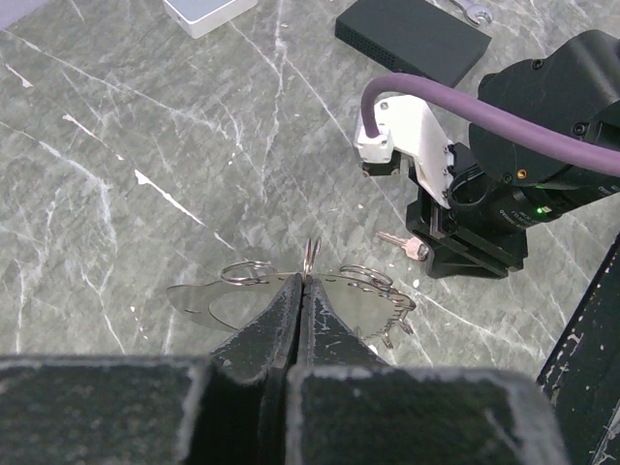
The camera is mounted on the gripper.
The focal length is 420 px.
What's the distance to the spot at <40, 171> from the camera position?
About 17.3in.
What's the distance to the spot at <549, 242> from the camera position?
About 16.2in.
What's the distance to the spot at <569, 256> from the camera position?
About 16.0in.
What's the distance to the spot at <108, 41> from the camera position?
About 20.1in.
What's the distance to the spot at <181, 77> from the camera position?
About 19.3in.
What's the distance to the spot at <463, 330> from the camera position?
About 14.8in.
